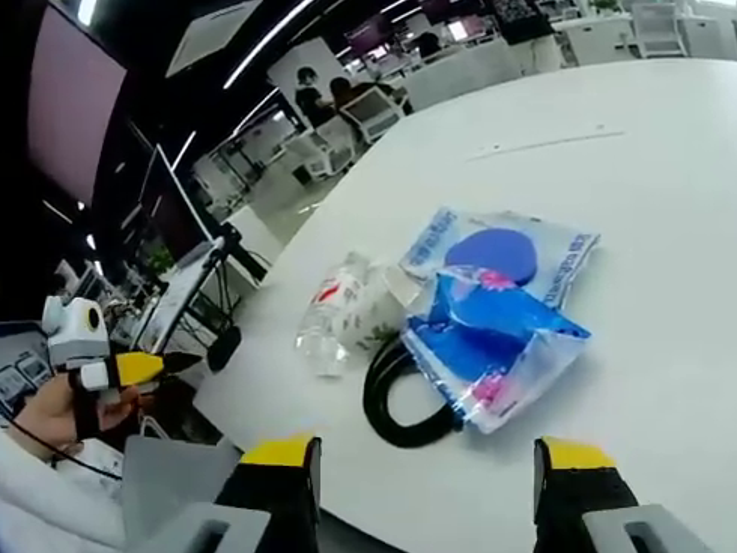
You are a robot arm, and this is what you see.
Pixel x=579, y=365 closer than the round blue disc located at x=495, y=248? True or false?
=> True.
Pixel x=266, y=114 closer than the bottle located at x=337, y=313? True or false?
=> False.
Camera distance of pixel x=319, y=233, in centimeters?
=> 69.9 cm, roughly.
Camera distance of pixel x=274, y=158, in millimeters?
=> The depth is 5257 mm.
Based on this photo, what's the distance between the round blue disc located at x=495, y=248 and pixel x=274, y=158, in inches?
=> Approximately 223.6 in.
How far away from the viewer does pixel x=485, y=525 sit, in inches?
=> 6.0 in from the camera.
